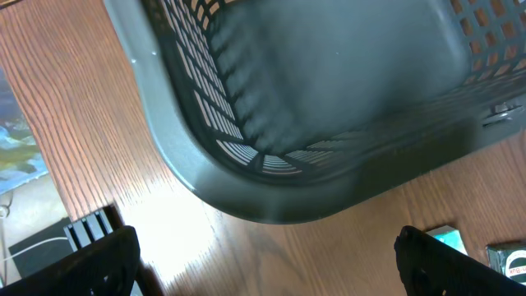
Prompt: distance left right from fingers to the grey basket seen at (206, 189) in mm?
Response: left 31 mm

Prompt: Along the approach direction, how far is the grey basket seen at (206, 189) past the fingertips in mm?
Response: 53 mm

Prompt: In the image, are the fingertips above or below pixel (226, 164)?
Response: below

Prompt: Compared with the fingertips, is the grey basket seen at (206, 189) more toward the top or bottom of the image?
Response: top

